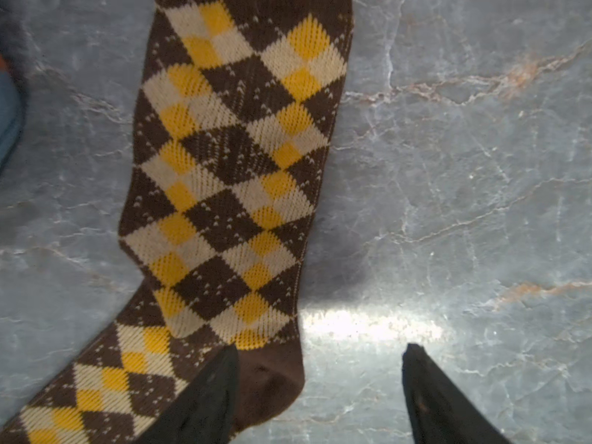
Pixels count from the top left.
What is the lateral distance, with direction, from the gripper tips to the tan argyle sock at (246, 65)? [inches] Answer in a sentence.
Relative to the jaws, the side-to-side position of the tan argyle sock at (246, 65) is 1.1in to the left.
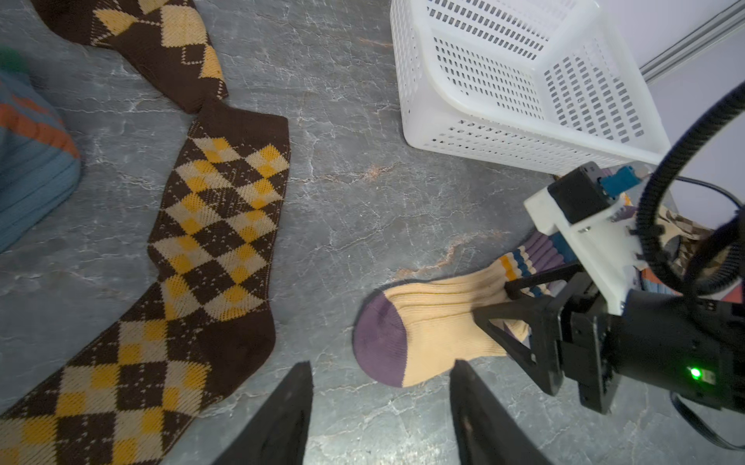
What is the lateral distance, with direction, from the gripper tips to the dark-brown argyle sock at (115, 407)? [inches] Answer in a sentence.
Relative to the jaws, the side-to-side position of the dark-brown argyle sock at (115, 407) is 5.8in to the left.
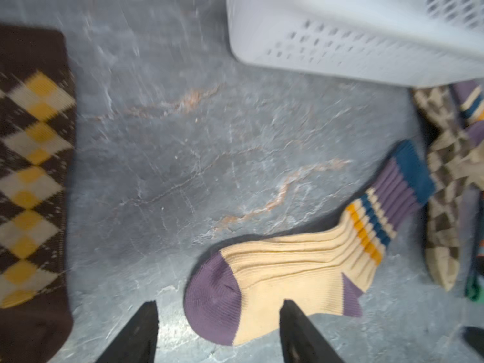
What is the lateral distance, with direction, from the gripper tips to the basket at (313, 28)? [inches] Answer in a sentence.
Relative to the jaws, the side-to-side position of the basket at (313, 28) is 2.5in to the right.
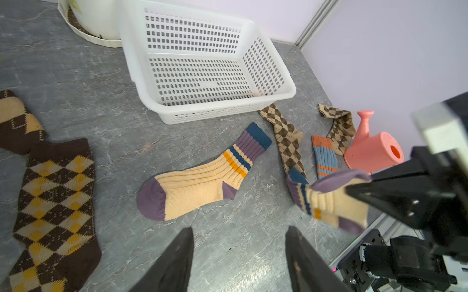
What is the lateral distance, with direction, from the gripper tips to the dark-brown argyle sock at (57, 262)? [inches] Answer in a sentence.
Relative to the jaws, the side-to-side position of the dark-brown argyle sock at (57, 262) is 9.1in to the left.
